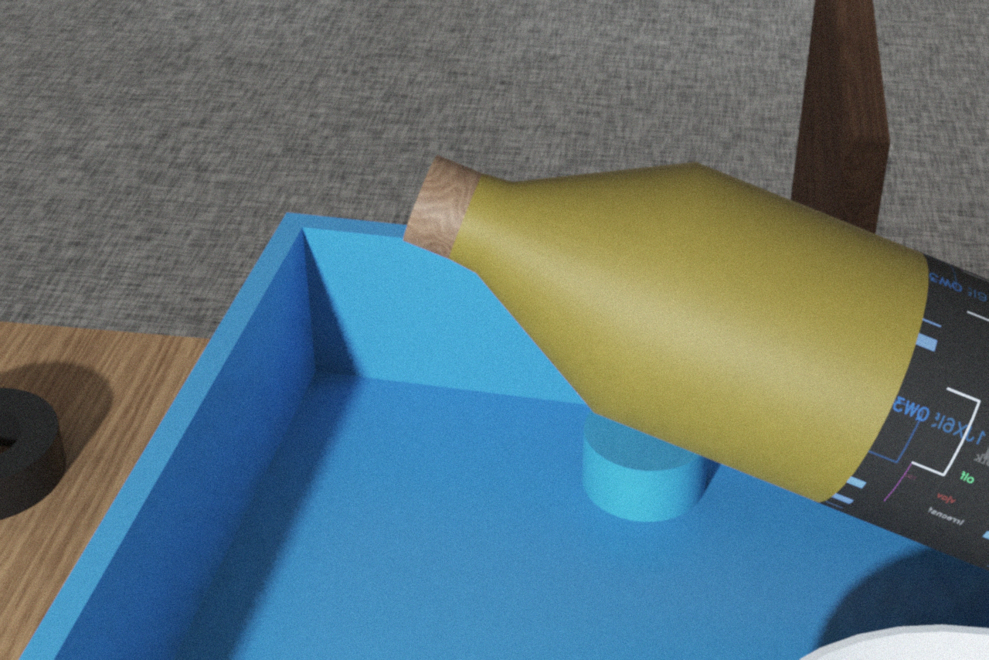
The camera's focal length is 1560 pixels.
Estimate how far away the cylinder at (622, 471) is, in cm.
58.7
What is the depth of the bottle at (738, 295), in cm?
49.1
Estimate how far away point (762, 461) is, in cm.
48.6
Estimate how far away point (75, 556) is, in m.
0.58
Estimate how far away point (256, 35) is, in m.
3.10
